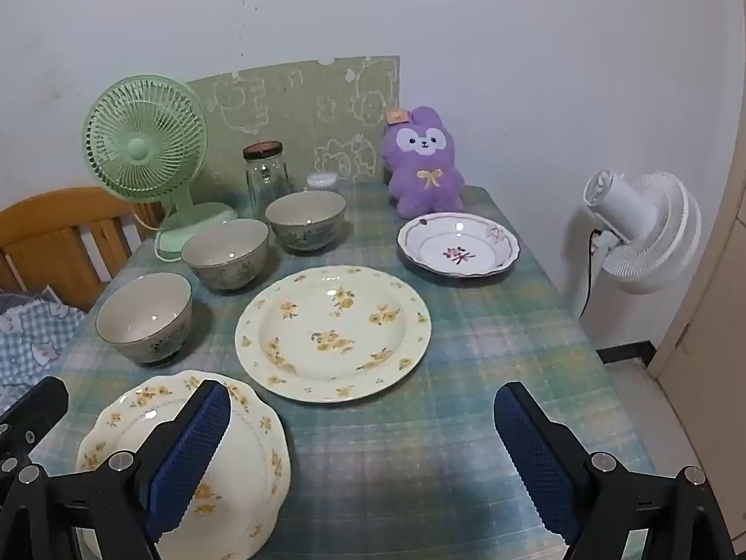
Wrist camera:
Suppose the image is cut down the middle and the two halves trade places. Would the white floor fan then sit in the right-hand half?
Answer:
no
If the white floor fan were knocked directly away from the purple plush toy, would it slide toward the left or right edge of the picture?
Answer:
right
